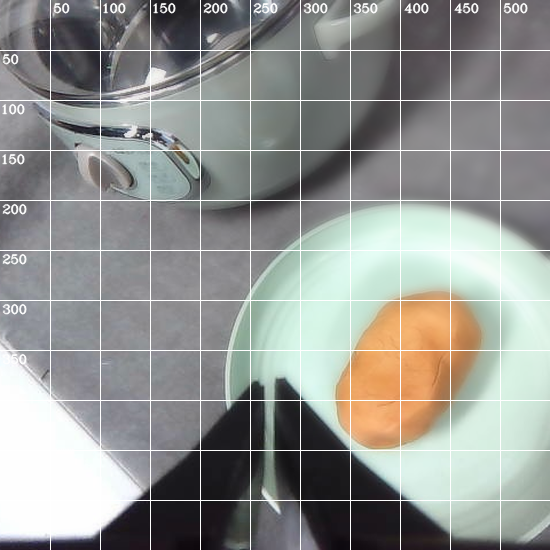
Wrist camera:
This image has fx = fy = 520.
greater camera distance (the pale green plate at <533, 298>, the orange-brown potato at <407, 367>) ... pale green plate
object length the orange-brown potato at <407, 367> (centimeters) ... 9
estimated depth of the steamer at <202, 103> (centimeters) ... 28
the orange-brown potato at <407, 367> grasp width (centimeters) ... 5
